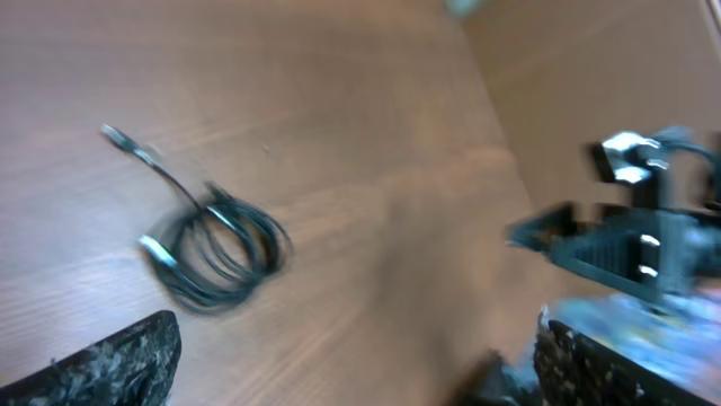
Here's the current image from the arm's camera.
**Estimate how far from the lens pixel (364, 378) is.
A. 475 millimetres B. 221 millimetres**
A. 475 millimetres

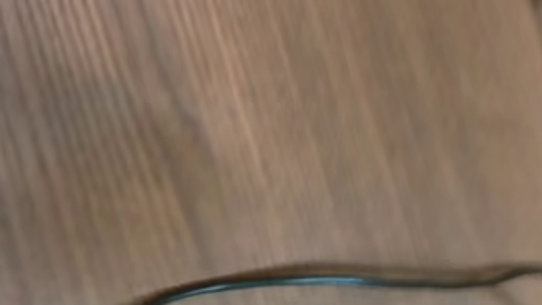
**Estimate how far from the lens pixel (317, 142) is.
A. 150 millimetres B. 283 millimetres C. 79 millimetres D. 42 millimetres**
B. 283 millimetres

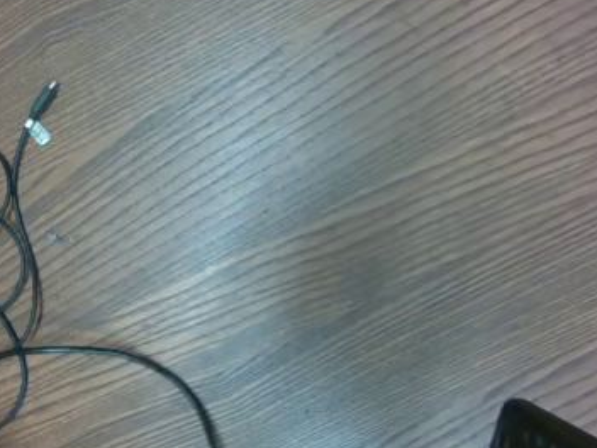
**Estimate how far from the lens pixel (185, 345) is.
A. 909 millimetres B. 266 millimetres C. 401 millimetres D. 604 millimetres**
C. 401 millimetres

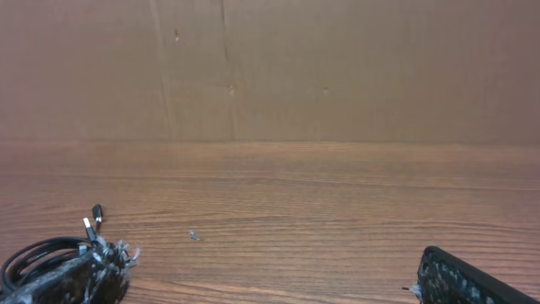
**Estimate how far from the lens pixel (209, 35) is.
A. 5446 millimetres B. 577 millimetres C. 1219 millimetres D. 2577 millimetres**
B. 577 millimetres

